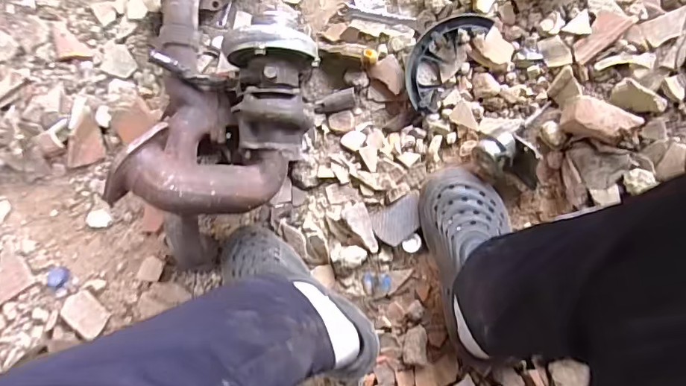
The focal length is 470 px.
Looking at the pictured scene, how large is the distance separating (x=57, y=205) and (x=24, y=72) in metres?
0.22

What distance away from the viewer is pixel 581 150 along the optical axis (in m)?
0.63

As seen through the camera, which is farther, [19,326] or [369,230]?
[19,326]

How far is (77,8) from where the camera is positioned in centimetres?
77.6

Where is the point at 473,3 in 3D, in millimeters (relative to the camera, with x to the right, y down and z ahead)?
(184, -267, 666)

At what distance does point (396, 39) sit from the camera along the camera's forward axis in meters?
0.69

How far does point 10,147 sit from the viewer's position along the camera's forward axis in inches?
29.40

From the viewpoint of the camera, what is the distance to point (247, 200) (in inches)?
23.33

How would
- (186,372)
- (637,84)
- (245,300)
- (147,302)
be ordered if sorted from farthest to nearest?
(147,302) → (637,84) → (245,300) → (186,372)

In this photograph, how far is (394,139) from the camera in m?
0.70

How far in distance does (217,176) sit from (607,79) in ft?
1.78

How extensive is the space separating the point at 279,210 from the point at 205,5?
32.7 centimetres

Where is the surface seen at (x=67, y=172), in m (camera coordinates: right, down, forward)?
(-0.449, -0.033, 0.771)

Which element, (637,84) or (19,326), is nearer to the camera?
(637,84)

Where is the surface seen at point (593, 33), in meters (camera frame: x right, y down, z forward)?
(0.342, -0.217, 0.645)

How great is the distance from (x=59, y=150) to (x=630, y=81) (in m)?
0.85

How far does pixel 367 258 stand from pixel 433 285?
0.336ft

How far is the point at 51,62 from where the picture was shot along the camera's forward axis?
0.77 metres

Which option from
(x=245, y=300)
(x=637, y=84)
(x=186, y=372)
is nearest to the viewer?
(x=186, y=372)

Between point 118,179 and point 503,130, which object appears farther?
point 503,130

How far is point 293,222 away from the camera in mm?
706

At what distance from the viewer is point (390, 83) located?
27.30 inches

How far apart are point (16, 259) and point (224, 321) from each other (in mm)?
519
